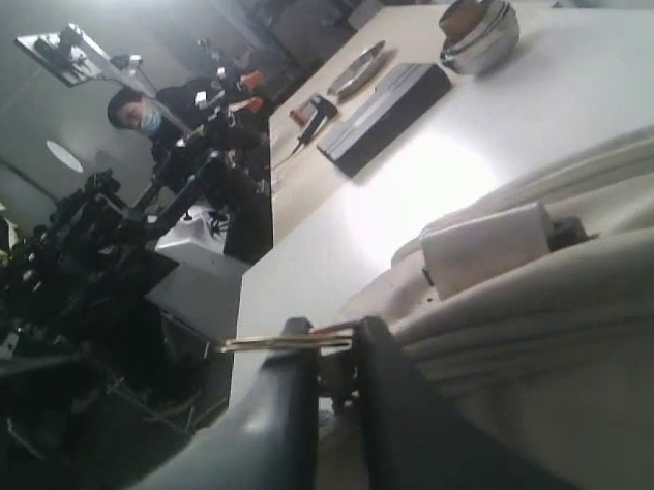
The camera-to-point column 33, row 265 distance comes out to 1.47 m.
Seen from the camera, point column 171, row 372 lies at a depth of 2.16 m.
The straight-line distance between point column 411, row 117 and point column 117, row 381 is 1.57 m.
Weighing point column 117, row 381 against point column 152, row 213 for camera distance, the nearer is point column 152, row 213.
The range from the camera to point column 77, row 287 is 1.58 m.
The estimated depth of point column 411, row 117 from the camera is 0.96 m.
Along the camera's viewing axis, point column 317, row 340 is 0.11 m out.
